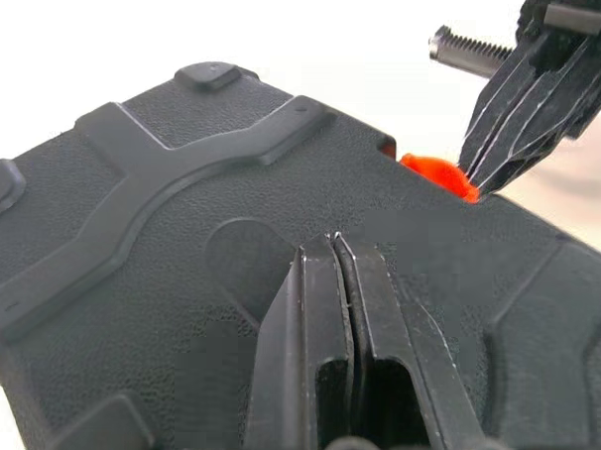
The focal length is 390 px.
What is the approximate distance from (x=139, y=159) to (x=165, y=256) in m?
0.052

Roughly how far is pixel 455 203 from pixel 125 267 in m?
0.105

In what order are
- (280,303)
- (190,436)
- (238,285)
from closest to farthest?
1. (280,303)
2. (190,436)
3. (238,285)

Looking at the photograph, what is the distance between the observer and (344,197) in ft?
0.417

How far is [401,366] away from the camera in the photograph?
0.188 feet

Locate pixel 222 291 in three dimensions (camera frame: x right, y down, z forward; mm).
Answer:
(-22, 19, 112)

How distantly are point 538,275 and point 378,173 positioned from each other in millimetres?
56

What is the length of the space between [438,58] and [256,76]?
0.282 ft

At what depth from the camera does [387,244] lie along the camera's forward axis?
11.5cm

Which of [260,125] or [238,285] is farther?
[260,125]

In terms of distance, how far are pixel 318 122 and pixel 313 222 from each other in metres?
0.051

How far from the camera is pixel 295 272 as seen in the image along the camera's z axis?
7.4 centimetres

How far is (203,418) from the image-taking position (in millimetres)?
91

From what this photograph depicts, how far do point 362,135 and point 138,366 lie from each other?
10.5 cm

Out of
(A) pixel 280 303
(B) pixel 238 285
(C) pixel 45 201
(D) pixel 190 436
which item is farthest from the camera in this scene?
(C) pixel 45 201

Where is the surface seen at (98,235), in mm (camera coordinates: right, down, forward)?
(-66, 3, 127)

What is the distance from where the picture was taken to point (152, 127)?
166 millimetres

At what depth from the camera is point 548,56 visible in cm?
13.5

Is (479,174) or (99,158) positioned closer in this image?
(479,174)

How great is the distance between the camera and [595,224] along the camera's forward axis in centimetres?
16.1

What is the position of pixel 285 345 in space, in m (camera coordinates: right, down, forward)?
(-0.002, 0.019, 0.060)

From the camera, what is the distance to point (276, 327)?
64 millimetres
